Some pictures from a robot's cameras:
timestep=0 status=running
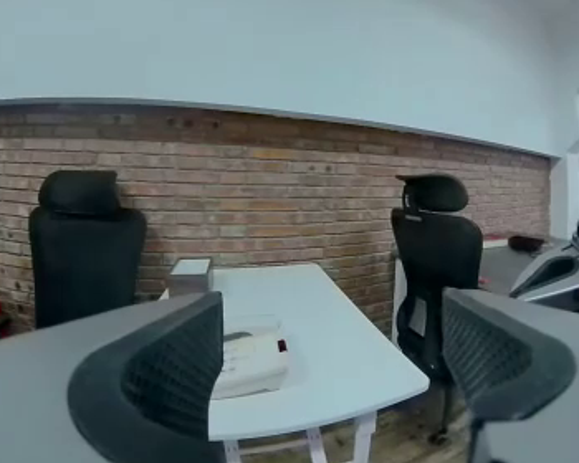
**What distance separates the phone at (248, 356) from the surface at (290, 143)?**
935 mm

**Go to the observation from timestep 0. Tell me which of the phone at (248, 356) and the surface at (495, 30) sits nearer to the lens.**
the phone at (248, 356)

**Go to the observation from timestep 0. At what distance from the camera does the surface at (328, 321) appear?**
700 mm

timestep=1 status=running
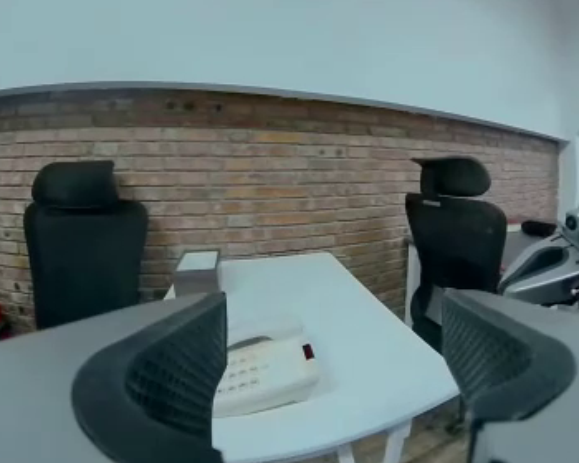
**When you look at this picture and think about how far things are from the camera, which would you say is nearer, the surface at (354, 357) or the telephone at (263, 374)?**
the telephone at (263, 374)

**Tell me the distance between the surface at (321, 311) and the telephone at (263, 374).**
305 mm

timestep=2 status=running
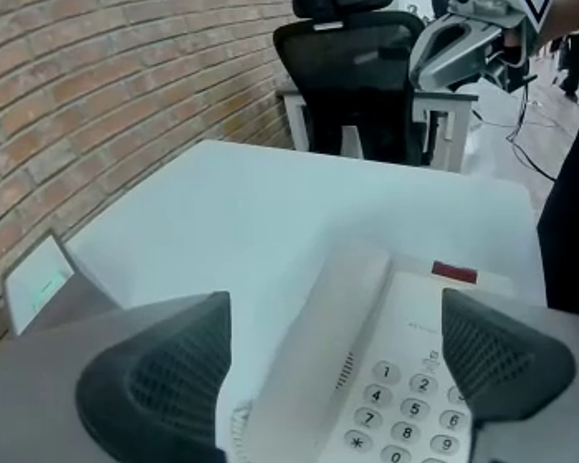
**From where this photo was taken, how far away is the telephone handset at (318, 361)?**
180 mm

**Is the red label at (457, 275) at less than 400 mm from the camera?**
yes

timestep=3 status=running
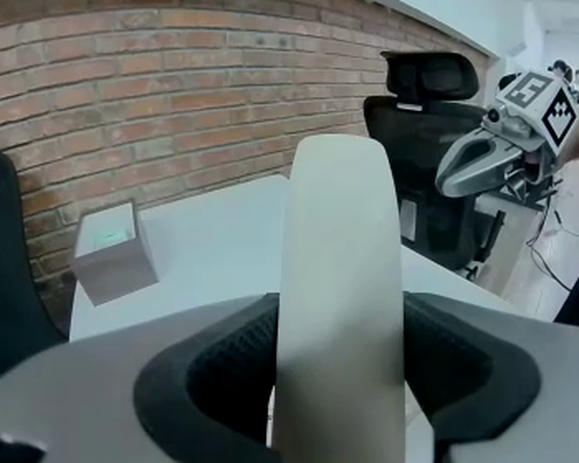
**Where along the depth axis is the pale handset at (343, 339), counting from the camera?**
108 mm

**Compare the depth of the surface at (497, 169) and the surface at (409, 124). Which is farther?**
the surface at (409, 124)

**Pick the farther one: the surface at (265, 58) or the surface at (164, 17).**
the surface at (265, 58)

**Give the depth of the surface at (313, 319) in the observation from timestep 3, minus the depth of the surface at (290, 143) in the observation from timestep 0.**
-1030 mm

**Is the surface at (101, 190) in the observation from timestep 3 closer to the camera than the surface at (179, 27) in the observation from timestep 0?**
yes

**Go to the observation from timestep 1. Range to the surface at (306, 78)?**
879 mm

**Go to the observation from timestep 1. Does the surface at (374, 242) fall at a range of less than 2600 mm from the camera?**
yes

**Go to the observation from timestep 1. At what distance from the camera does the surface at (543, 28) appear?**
1077 mm

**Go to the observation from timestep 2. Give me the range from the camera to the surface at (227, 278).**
356 mm

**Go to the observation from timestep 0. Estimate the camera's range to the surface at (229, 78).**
913 mm

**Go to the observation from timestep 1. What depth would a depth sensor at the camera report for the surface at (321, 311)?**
680 mm

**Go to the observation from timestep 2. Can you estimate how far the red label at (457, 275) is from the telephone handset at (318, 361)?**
135 mm

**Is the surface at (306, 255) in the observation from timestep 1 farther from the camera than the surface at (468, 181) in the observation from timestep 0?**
no

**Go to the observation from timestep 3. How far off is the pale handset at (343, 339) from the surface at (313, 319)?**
16 mm

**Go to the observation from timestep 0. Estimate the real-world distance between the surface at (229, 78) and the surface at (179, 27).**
336 mm

